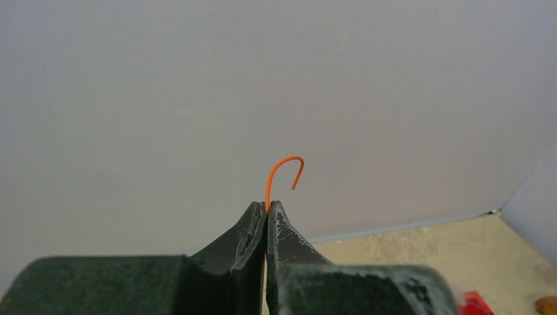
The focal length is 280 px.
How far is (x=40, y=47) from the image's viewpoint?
262 mm

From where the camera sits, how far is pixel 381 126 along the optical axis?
1.367 feet

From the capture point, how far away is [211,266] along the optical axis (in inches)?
2.62

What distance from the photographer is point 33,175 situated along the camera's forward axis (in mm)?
341

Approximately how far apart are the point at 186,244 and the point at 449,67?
487 mm

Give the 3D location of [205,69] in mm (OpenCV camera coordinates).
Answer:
(-84, -99, 308)

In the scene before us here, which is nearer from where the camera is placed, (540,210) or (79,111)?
(79,111)

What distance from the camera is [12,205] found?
1.179ft

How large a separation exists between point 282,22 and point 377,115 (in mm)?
192

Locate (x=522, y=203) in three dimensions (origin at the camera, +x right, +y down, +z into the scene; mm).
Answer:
(554, 99, 645)

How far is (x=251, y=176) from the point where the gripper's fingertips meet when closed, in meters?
0.275

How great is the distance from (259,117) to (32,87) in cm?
23.6

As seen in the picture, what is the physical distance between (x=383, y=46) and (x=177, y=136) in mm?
274

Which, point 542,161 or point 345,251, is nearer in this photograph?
point 345,251

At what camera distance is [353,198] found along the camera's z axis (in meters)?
0.510

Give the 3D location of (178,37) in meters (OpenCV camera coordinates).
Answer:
(-0.104, -0.123, 0.281)

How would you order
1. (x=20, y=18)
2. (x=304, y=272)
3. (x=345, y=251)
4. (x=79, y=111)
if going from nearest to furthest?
(x=304, y=272), (x=20, y=18), (x=79, y=111), (x=345, y=251)

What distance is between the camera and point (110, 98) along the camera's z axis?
0.304 m

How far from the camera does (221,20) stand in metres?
0.280

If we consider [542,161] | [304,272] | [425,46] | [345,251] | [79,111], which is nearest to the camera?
[304,272]

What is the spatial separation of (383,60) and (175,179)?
31.6 cm

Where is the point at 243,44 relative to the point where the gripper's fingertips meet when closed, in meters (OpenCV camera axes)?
(-0.034, -0.148, 0.151)

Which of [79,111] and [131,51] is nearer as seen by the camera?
[131,51]

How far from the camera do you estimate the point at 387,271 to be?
0.106ft

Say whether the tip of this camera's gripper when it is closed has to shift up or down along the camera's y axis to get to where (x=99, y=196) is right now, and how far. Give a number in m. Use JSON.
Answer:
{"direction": "down", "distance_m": 0.025}

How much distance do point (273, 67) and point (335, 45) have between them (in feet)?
0.247

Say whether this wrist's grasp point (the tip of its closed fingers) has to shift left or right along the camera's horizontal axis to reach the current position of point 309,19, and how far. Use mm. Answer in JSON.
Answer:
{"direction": "right", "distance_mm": 36}
